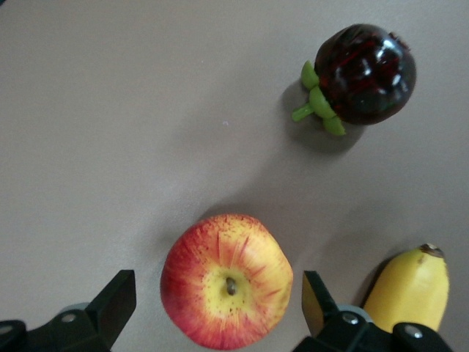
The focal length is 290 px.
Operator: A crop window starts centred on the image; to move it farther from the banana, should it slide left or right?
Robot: left
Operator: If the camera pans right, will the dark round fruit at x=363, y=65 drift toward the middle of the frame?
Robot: yes
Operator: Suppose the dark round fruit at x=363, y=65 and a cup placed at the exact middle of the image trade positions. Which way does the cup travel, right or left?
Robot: right
